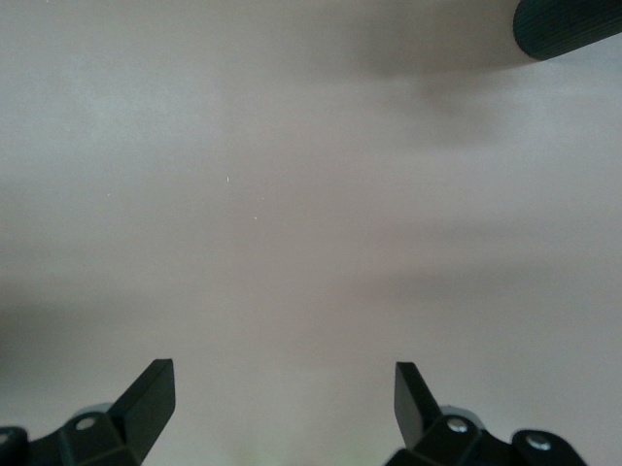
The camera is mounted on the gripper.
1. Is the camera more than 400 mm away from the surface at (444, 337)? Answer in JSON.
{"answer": true}
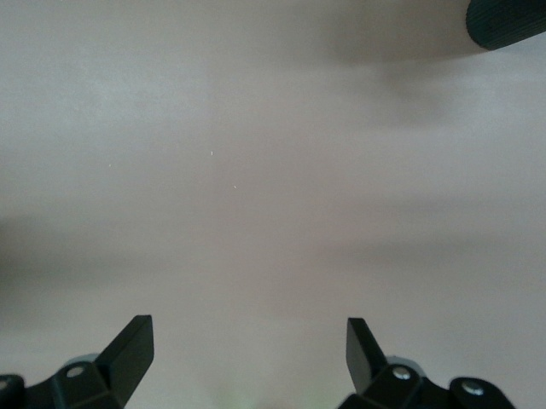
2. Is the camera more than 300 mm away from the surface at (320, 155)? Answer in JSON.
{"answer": true}
